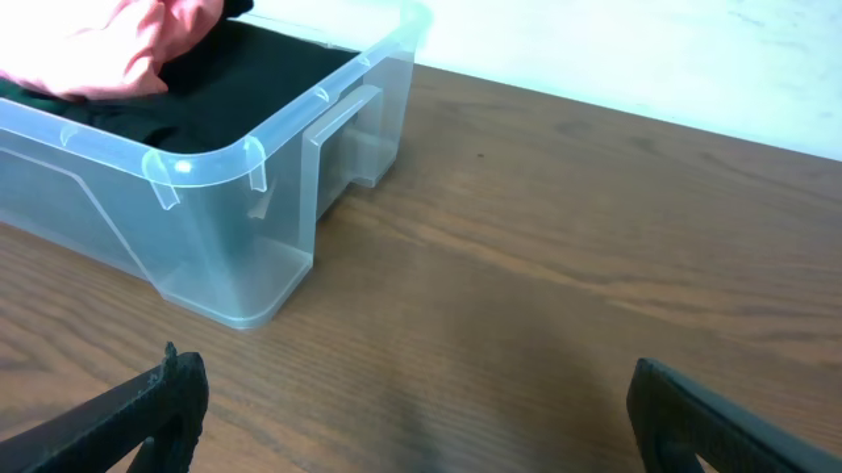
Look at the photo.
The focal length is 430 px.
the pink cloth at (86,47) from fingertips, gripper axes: 196 millimeters to the left, 68 millimeters up and 198 millimeters forward
